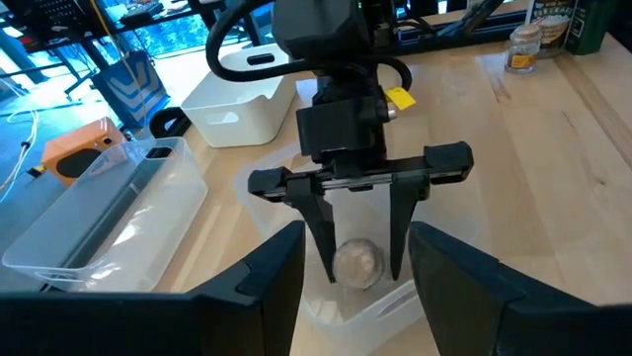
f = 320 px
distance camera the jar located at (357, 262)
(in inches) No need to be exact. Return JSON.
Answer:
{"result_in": 9}
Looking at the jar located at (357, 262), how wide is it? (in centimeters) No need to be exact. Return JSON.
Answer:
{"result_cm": 4}
